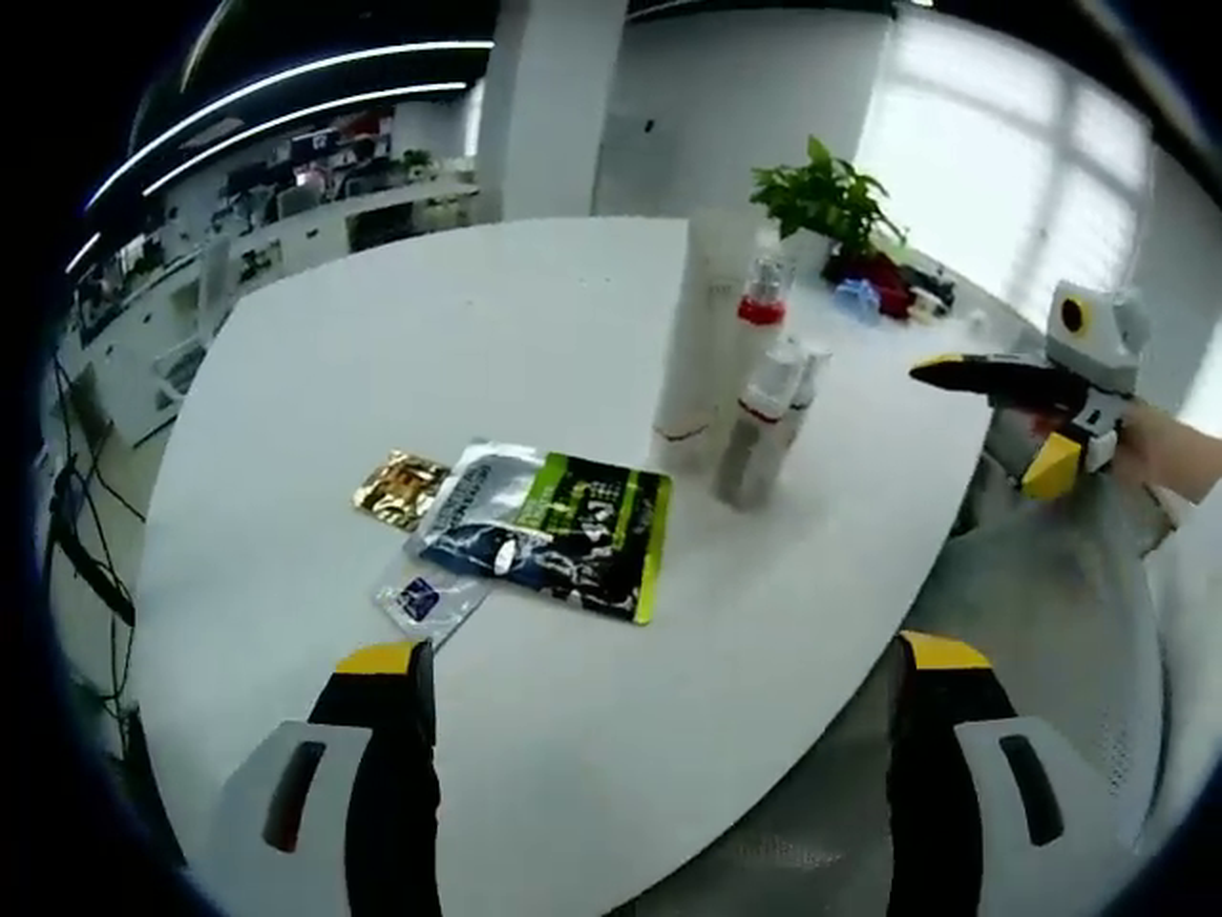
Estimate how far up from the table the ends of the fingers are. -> 9.1 centimetres
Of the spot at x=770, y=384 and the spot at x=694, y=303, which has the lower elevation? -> The spot at x=770, y=384
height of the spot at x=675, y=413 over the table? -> 5.4 centimetres
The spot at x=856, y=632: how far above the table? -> 0.0 centimetres
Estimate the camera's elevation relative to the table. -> 21.3 centimetres
